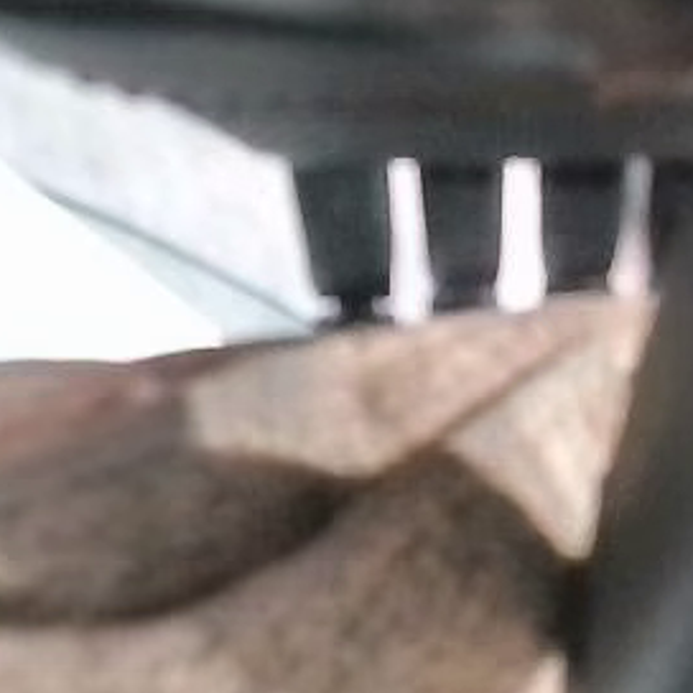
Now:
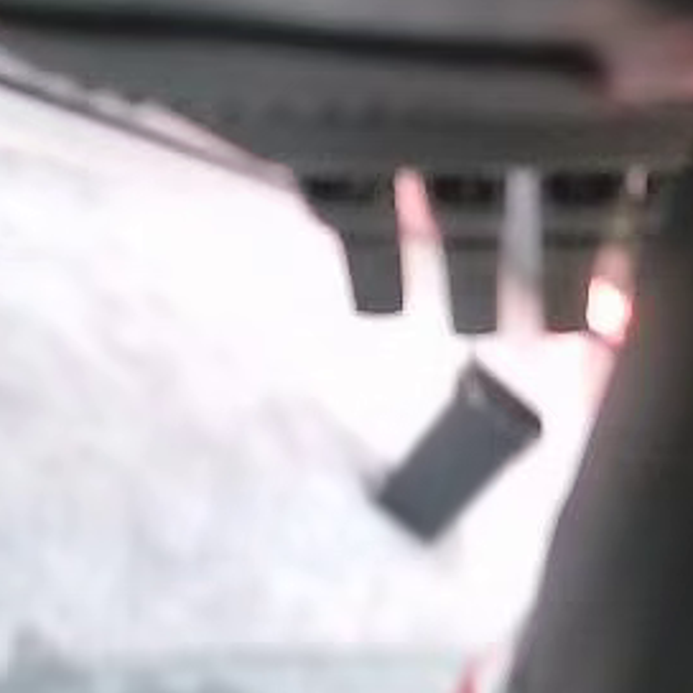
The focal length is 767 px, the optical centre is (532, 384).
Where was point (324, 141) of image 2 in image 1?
on the gripper
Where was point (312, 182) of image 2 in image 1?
on the gripper
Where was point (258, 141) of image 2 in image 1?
on the gripper
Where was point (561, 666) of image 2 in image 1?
on the gripper
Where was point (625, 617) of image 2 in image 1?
on the gripper
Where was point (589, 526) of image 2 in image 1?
on the gripper
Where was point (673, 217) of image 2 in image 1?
on the gripper
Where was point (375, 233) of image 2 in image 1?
on the gripper
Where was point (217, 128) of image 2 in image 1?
on the gripper
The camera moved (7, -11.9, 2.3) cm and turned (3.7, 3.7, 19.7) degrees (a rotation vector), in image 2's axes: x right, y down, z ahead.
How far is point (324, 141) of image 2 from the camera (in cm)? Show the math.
In image 1: it moves with the camera, so can't triangulate
Depth by eye ≈ 6.6 cm
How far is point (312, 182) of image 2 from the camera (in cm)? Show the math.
In image 1: it moves with the camera, so can't triangulate
Depth by eye ≈ 11.0 cm
